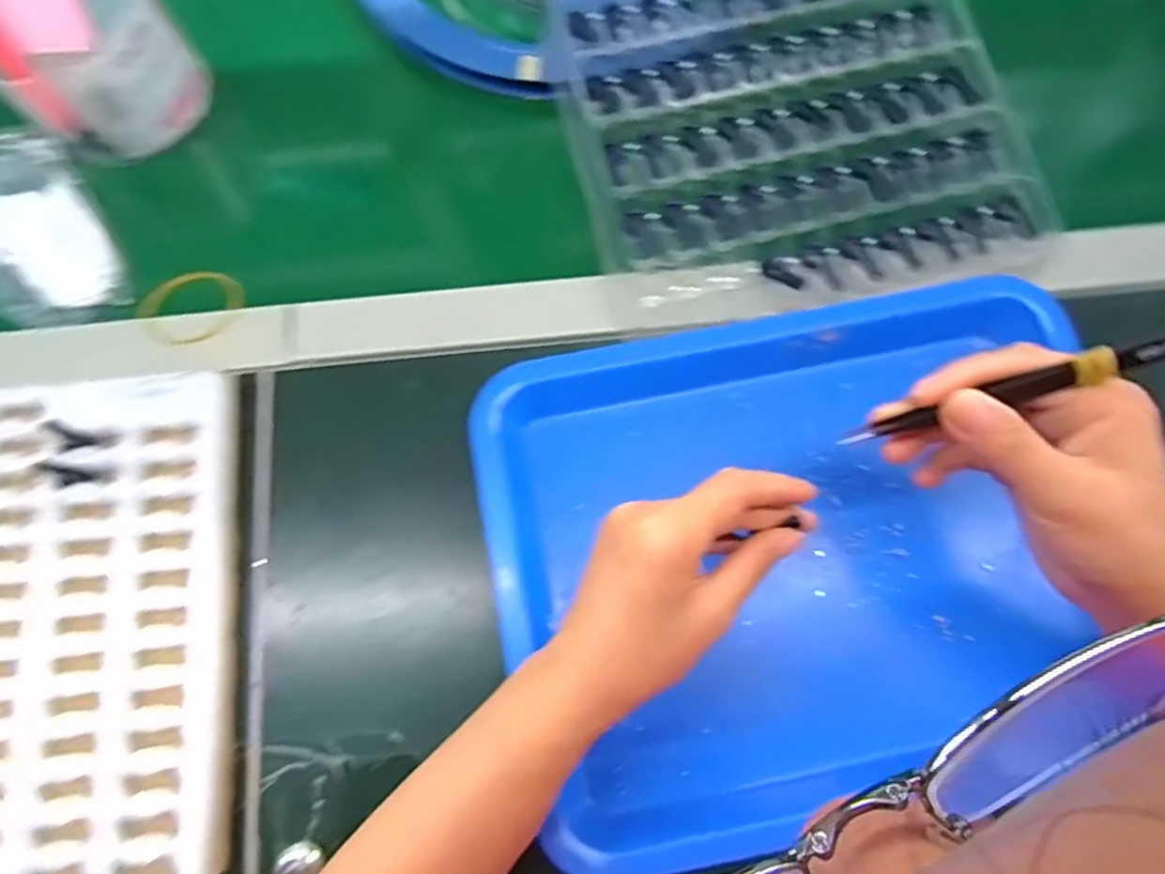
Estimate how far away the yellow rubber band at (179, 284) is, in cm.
41.1
